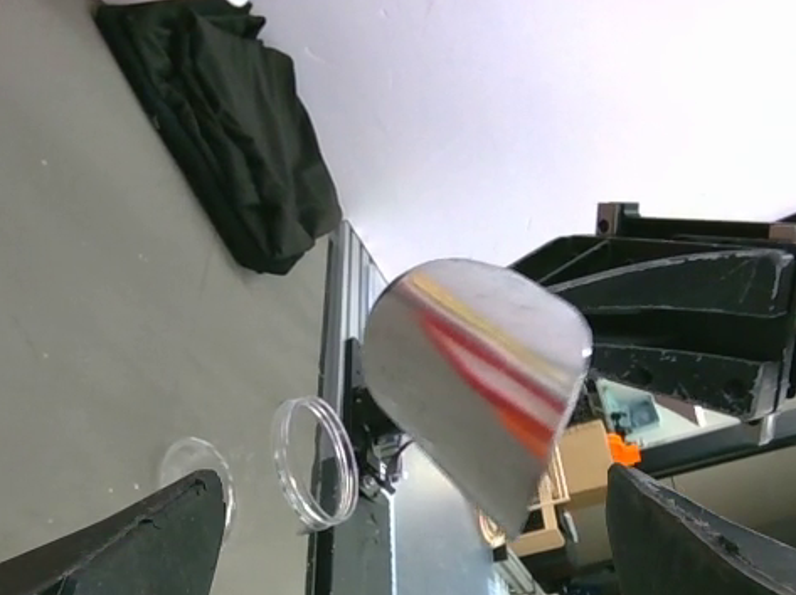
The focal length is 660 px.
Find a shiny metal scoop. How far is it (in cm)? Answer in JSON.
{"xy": [475, 357], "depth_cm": 15.7}
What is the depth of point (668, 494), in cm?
11.9
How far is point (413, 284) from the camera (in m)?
0.176
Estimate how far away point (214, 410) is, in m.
0.493
